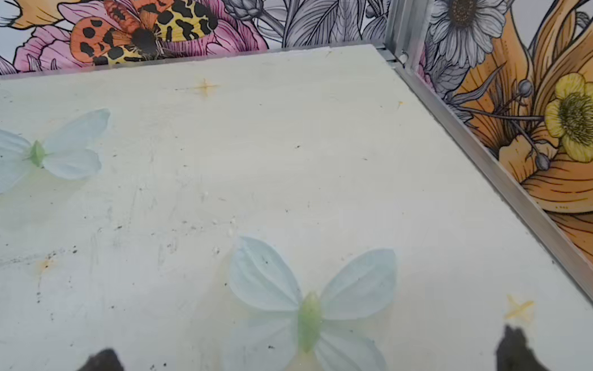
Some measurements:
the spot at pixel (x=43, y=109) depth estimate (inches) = 13
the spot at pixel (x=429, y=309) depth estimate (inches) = 9
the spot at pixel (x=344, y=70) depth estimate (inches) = 15
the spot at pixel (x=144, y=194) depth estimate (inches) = 11
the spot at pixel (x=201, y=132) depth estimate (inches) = 13
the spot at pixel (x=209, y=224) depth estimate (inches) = 10
